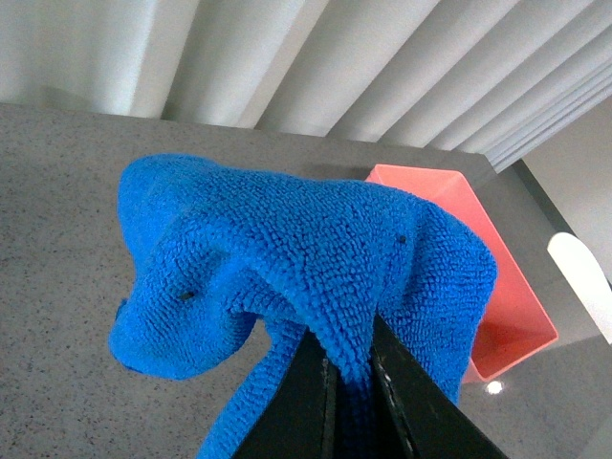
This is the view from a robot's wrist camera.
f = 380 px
What's the z-distance of the towel at pixel 288,258 from the camera?
~3.2 inches
What's the z-distance of the surface at 100,75 from the camera?
~18.5 inches
What's the z-distance of the surface at 573,88 from the camera?
~32.7 inches
